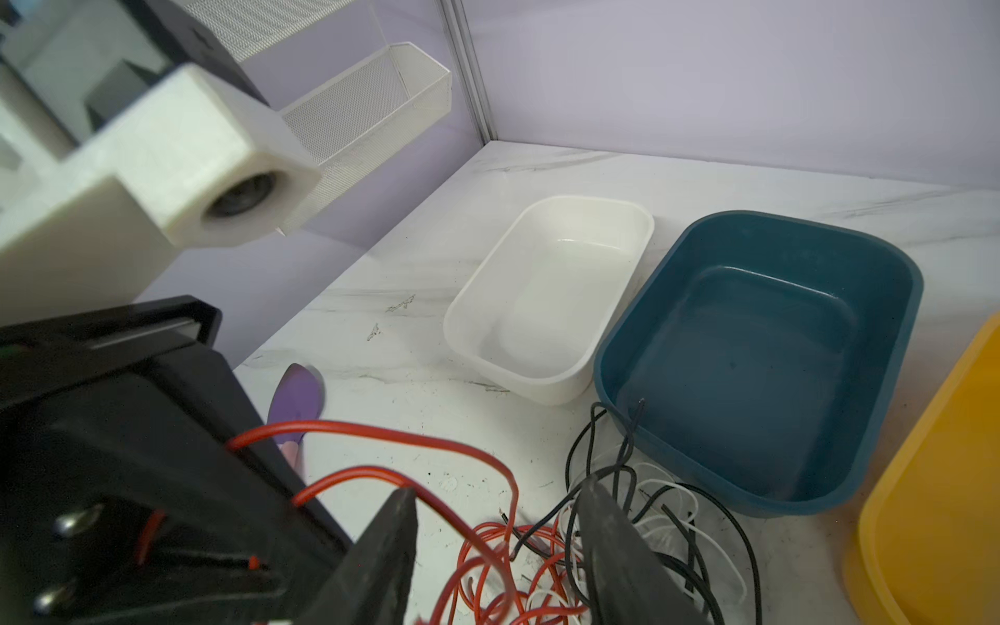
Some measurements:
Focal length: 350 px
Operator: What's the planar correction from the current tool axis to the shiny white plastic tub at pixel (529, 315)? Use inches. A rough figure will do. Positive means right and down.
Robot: +2, +5
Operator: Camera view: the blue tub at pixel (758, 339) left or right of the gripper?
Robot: right
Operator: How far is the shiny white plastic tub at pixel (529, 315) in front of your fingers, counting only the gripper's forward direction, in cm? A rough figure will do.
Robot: 31
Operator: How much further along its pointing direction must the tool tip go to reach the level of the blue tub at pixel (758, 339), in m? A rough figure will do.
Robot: 0.21
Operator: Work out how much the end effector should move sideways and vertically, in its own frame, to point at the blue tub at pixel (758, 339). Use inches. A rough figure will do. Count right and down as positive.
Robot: +10, +3
